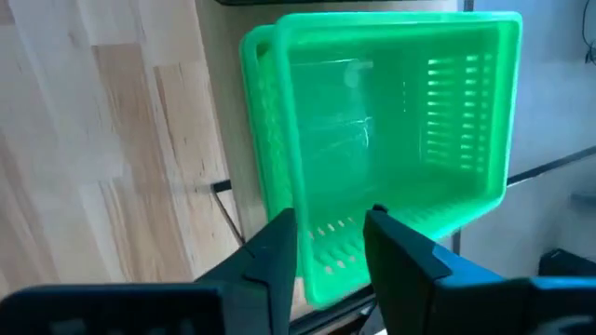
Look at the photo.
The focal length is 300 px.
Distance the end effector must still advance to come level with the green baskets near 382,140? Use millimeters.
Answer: Approx. 114 mm
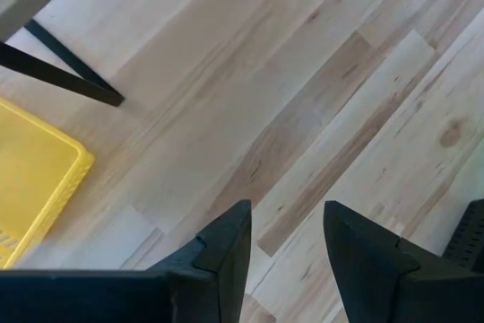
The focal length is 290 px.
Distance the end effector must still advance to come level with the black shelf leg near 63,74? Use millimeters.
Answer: Approx. 85 mm
